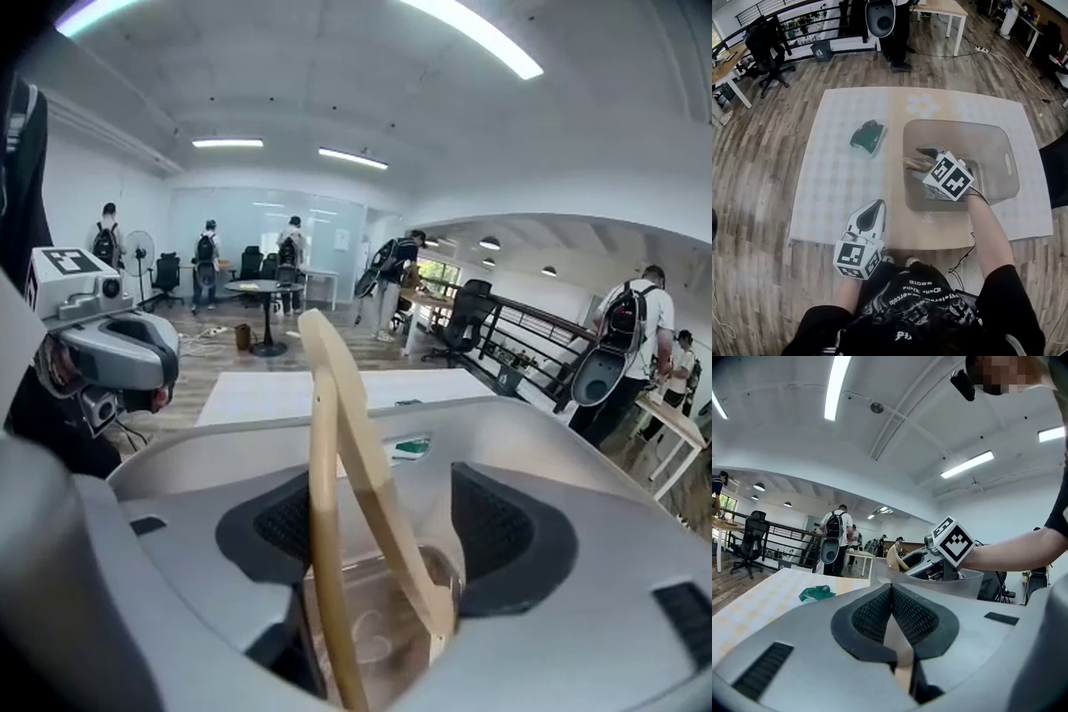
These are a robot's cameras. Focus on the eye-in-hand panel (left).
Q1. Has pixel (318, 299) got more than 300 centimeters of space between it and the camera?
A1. Yes

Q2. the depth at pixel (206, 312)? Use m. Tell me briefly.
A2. Measured from the camera, pixel (206, 312) is 3.728 meters away.

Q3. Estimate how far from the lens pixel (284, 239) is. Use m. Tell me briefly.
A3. The distance from the camera to pixel (284, 239) is 3.493 meters.

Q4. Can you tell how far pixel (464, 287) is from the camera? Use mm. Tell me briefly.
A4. In this image, the depth of pixel (464, 287) is roughly 2202 millimeters.

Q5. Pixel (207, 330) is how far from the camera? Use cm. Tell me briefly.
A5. In camera coordinates, pixel (207, 330) has a depth of 295.0 centimeters.

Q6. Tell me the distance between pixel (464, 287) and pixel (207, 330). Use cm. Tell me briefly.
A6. From pixel (464, 287) to pixel (207, 330) it is 364.2 centimeters.

